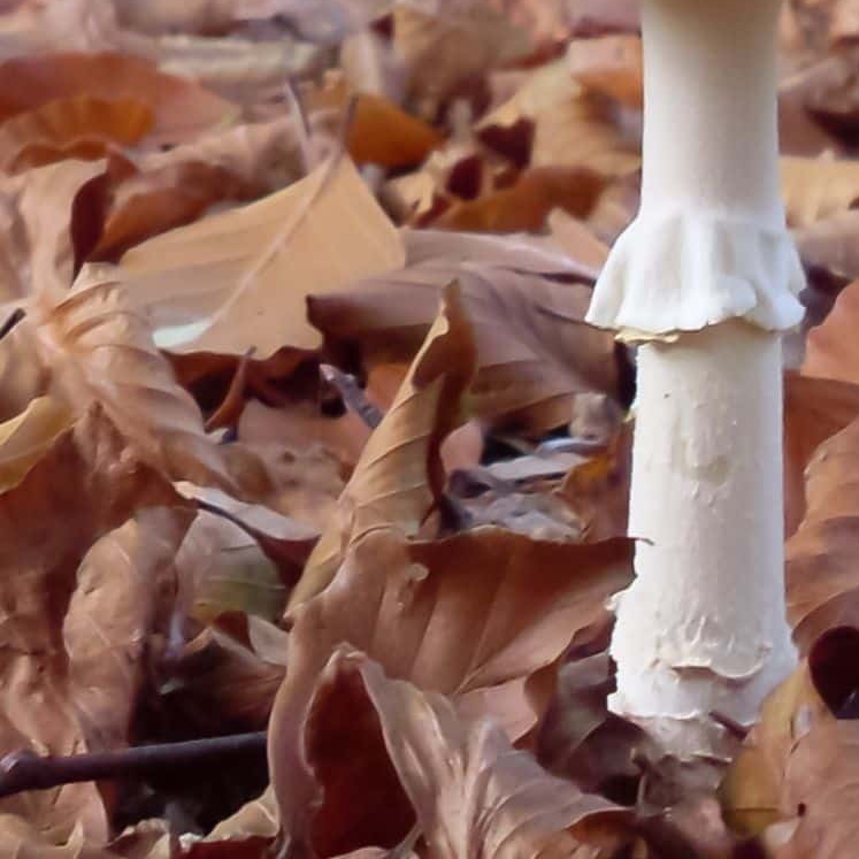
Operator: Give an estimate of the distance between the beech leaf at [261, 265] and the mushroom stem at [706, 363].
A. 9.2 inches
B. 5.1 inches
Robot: B. 5.1 inches
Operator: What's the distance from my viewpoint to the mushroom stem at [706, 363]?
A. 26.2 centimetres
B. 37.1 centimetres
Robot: B. 37.1 centimetres
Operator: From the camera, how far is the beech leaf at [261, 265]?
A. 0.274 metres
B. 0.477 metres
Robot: B. 0.477 metres
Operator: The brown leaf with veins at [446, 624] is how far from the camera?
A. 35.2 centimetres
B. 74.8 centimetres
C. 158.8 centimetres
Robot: A. 35.2 centimetres
